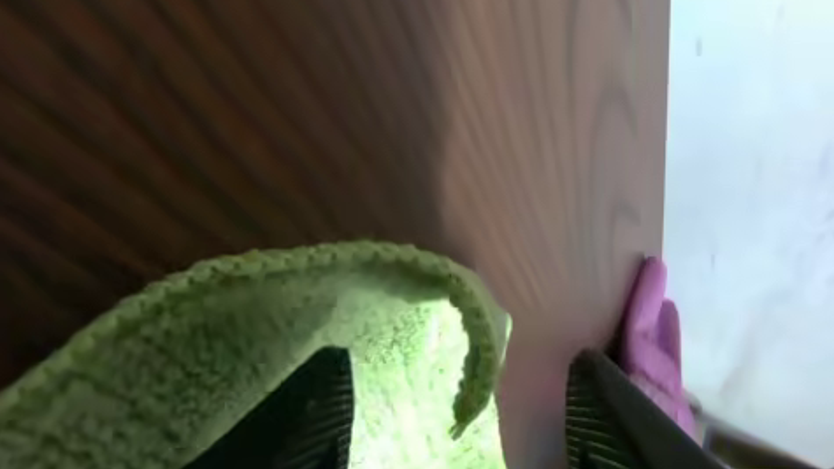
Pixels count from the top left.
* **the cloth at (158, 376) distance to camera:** 8.0 centimeters.
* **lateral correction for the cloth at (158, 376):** Left by 4.1 centimeters.
